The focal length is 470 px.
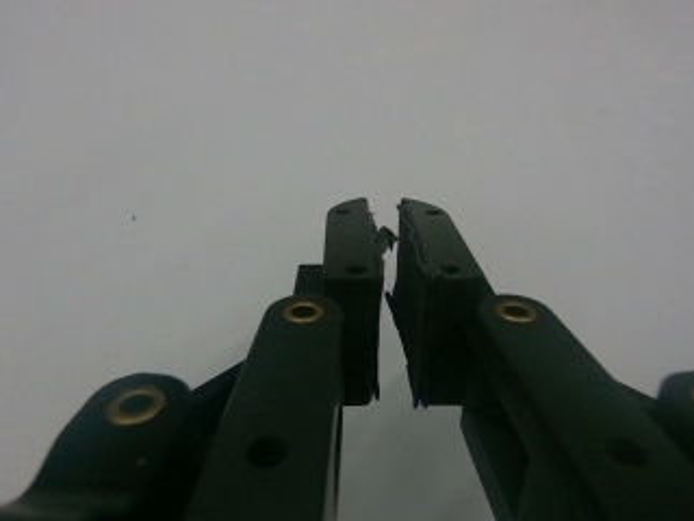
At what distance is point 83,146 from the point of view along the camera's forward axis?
7.61 inches

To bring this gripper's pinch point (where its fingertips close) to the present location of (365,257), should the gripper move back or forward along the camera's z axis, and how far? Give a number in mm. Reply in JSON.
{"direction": "back", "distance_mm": 20}

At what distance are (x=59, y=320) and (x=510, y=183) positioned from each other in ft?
0.51

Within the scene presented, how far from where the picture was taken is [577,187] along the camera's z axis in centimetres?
16.6

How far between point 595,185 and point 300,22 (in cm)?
17.1

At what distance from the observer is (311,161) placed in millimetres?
181

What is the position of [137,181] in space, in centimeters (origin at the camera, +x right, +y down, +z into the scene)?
(-7.9, -3.0, 17.9)

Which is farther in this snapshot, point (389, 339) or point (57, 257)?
point (57, 257)

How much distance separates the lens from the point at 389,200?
166 millimetres

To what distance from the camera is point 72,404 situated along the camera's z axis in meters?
0.13

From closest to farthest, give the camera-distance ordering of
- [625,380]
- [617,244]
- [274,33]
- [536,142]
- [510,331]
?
[510,331], [625,380], [617,244], [536,142], [274,33]

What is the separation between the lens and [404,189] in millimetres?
169

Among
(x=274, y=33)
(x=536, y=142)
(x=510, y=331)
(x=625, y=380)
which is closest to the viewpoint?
(x=510, y=331)

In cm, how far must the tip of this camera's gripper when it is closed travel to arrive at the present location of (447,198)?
6.7

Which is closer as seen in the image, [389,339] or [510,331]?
[510,331]

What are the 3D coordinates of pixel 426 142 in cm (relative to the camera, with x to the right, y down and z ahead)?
(3.1, -4.6, 18.5)

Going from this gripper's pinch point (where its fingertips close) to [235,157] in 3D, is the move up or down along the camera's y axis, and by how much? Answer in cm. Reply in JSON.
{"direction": "up", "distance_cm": 3.6}

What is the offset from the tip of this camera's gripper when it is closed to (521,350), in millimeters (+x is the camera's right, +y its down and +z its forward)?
(19, 18, -39)

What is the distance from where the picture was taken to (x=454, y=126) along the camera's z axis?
189 millimetres

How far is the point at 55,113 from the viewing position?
0.21 metres

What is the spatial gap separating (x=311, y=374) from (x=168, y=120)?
0.17m

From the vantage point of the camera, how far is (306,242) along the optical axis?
0.514 ft

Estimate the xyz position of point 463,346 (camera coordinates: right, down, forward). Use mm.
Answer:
(21, 15, 84)

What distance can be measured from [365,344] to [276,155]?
118 mm

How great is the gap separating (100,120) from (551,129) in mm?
189

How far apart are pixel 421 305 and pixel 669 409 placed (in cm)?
3.9

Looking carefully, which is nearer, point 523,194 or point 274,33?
point 523,194
